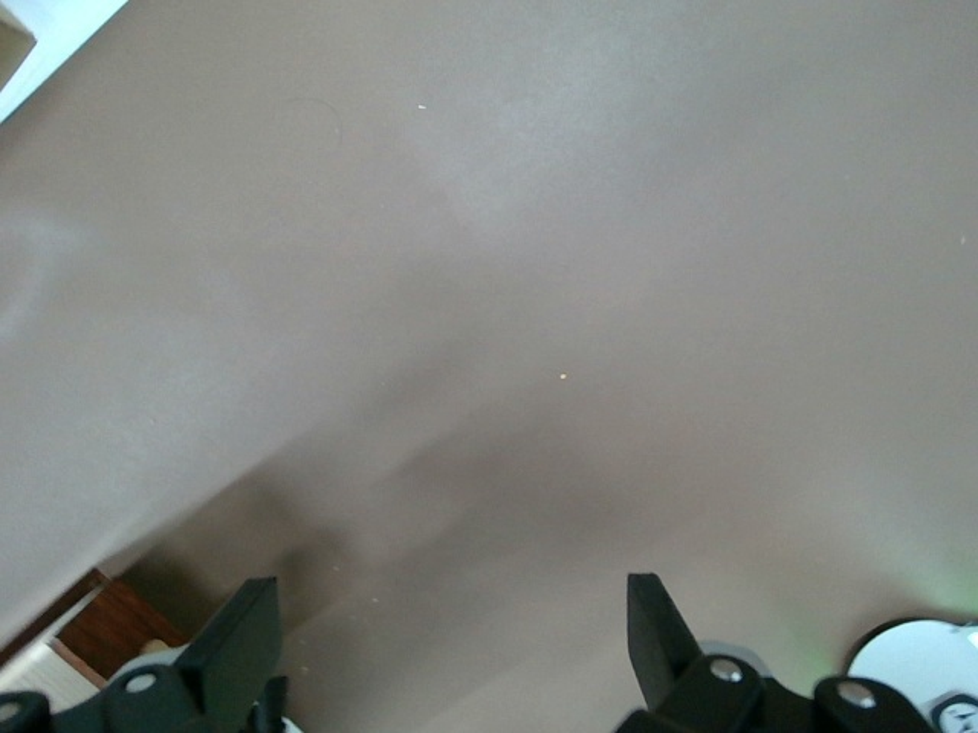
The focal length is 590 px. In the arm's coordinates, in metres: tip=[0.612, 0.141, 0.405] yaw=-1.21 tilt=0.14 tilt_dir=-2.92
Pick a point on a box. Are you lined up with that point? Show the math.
Box: pixel (92, 626)
Spot straight below the gripper: (484, 322)
Error right in the picture ≈ -0.300 m
Error up in the picture ≈ -0.204 m
Picture right, in the arm's axes = (cos(yaw), sin(yaw)) = (cos(-1.21), sin(-1.21)) = (0.353, -0.936)
Picture up, in the arm's axes = (-sin(yaw), cos(yaw)) = (0.936, 0.353)
Move = error right × picture right + error up × picture up = -0.300 × (0.353, -0.936) + (-0.204) × (0.936, 0.353) = (-0.297, 0.209) m
New position = tip + move = (0.612, 0.141) + (-0.297, 0.209) = (0.315, 0.350) m
Distance to move = √((-0.297)² + 0.209²) = 0.363 m
Lined up (within 0.02 m)? 0.363 ≥ 0.02, so no
